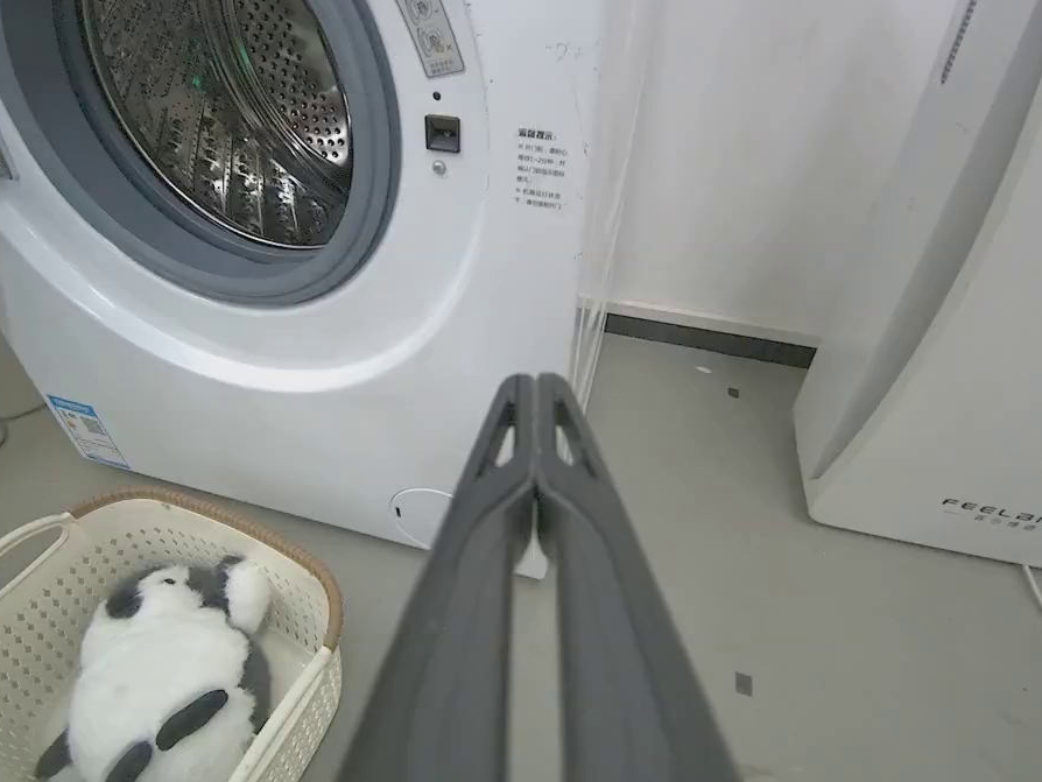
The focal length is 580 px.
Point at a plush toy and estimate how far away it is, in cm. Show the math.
Location: (171, 676)
Edge pixels: (79, 669), (268, 671)
Size in the image = √((268 − 79)² + (671 − 669)²) = 189 px
True size ≈ 14.7 cm
Depth = focal length × true size ÷ size in the image = 580 × 14.7 ÷ 189 = 45.1 cm
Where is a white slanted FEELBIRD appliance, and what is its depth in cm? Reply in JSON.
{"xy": [1036, 400], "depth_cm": 51.4}
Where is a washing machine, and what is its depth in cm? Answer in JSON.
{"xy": [68, 126], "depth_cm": 47.6}
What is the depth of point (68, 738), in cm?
42.8
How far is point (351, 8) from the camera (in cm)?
33.5
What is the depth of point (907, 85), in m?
0.691
